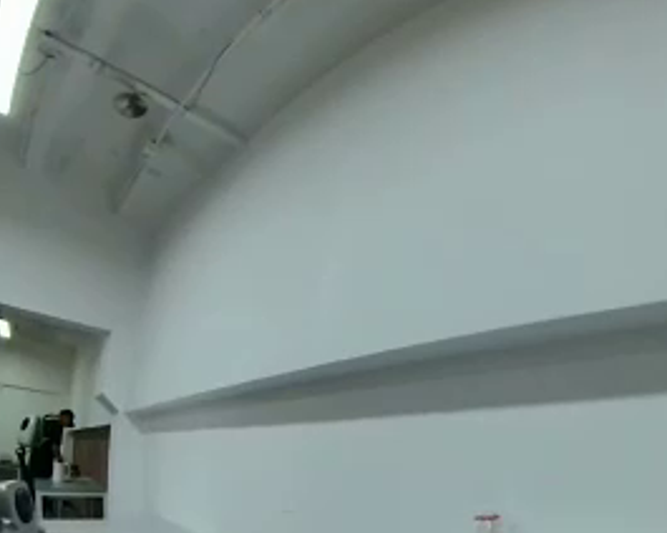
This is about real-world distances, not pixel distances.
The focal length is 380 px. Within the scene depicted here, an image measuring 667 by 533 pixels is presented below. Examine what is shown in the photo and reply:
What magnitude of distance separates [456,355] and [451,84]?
0.882 meters

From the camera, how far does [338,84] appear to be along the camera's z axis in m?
1.885

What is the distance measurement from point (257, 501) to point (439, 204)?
1324 millimetres

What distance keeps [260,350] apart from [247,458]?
0.528 metres

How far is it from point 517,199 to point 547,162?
117 millimetres

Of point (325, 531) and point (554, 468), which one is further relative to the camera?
point (325, 531)

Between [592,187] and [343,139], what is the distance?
1.057 m

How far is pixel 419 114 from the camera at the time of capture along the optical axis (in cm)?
127.4

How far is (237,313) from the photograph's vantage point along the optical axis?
1.697 meters

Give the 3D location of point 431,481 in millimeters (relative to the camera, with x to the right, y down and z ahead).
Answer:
(220, 550, 864)

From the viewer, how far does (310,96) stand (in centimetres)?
207.6

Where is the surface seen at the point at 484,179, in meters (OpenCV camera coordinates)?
(0.357, -0.232, 0.930)

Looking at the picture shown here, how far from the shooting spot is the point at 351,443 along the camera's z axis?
1.138 meters

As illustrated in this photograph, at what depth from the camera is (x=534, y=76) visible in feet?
3.168

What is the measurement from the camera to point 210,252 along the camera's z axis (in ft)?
7.407

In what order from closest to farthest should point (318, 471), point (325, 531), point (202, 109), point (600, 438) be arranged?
point (600, 438)
point (325, 531)
point (318, 471)
point (202, 109)

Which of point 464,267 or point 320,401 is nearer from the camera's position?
point 464,267

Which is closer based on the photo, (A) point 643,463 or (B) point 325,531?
(A) point 643,463

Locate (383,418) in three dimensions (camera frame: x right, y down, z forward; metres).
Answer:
(0.127, 0.438, 1.068)

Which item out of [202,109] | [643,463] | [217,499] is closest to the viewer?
[643,463]

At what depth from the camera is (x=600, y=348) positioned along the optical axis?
663 millimetres

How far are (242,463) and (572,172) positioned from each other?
1.652 metres

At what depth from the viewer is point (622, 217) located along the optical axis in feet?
2.002
